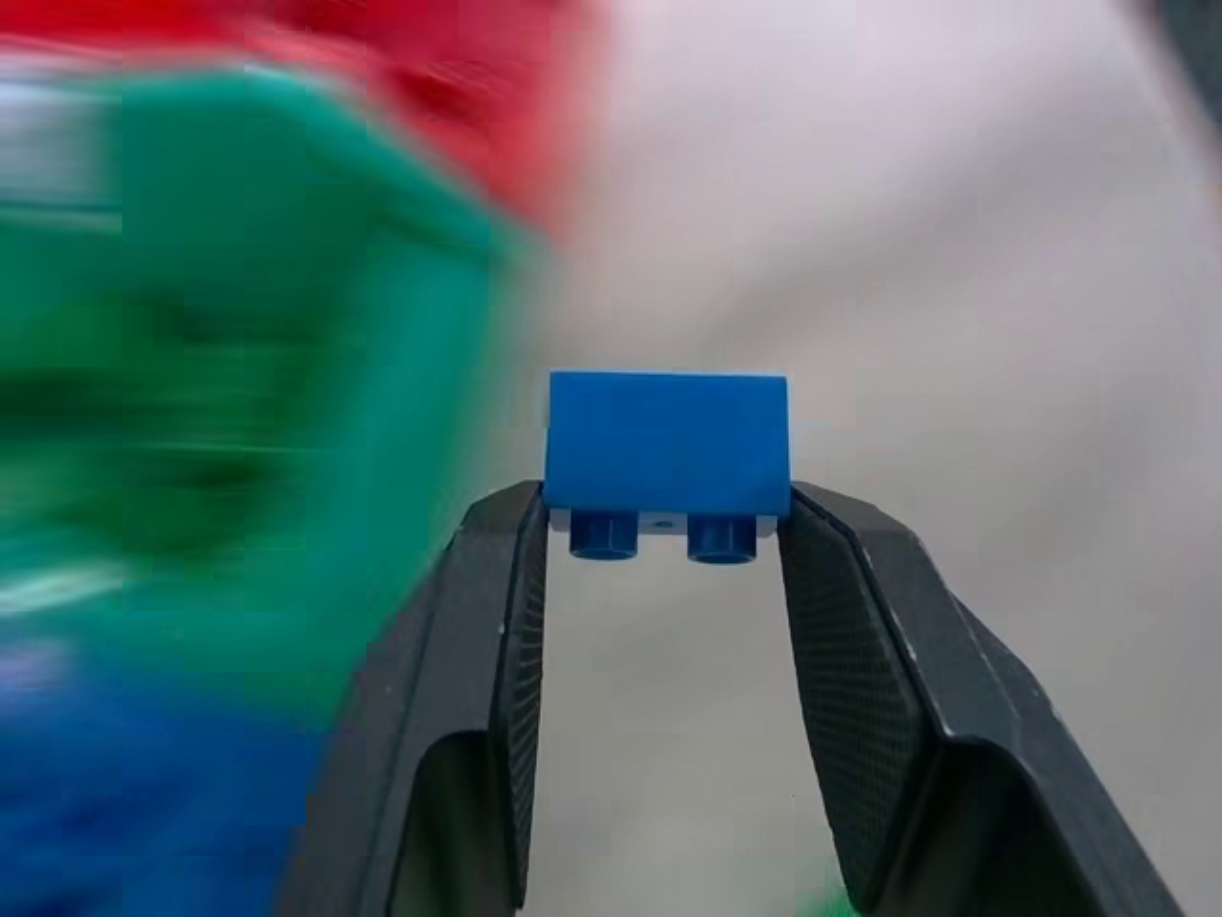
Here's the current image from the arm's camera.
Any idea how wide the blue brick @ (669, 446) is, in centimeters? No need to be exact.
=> Looks like 2 cm.
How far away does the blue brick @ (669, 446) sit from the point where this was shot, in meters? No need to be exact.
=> That's 0.09 m.
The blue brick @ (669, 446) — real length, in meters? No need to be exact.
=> I'd put the blue brick @ (669, 446) at 0.03 m.
